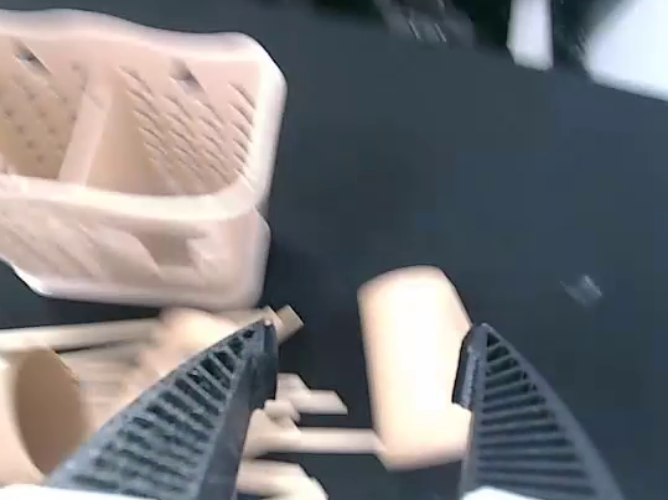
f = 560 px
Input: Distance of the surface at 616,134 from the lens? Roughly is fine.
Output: 0.40 m
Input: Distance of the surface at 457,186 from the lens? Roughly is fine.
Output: 0.37 m
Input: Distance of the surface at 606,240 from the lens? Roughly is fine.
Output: 0.37 m
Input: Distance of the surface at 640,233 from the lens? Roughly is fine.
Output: 0.38 m
